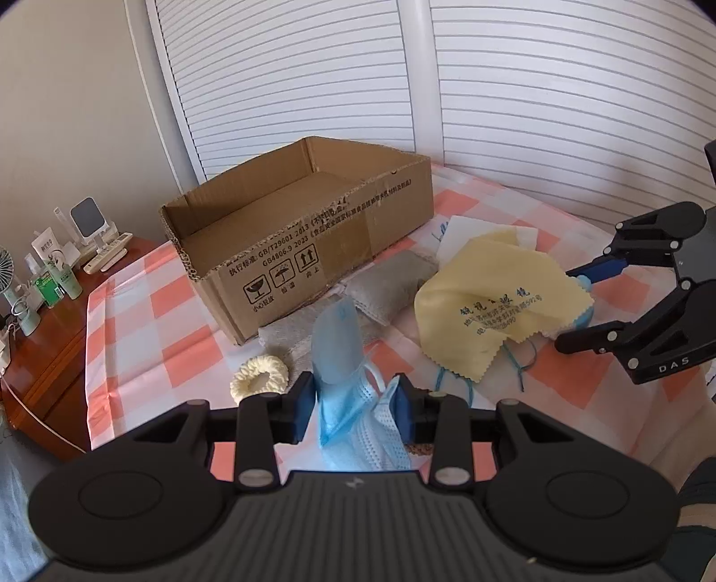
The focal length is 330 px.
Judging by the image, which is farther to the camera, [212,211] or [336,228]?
[212,211]

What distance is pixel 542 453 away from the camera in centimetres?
6.2

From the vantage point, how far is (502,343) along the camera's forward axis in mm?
210

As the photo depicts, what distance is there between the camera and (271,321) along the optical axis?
0.278 meters

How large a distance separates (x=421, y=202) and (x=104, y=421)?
0.379 meters

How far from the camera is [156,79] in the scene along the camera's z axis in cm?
69.4

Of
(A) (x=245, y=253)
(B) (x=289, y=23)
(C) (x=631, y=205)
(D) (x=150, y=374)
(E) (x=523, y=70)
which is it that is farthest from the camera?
(B) (x=289, y=23)

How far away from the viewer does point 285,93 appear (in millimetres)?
606

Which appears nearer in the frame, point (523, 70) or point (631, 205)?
point (523, 70)

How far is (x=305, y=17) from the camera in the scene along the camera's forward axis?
0.457m

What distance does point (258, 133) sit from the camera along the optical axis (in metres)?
0.717

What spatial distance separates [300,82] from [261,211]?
35.4cm

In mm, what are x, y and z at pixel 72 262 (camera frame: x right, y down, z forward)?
(-650, -91, 565)

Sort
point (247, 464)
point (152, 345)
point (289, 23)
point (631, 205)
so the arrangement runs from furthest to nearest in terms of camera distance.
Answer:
point (289, 23)
point (631, 205)
point (152, 345)
point (247, 464)

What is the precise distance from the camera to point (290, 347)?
248 mm

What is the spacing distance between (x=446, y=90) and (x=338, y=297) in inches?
15.29

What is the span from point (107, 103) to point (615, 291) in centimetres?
113.4

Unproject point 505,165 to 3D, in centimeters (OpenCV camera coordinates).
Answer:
(24.7, -21.8, 46.6)

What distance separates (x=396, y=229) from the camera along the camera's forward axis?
328 mm

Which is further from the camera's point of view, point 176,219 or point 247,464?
point 176,219

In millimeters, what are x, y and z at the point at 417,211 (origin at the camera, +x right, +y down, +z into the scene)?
(67, -94, 336)

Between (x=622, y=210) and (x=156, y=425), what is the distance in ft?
1.980

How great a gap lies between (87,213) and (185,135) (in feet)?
1.490
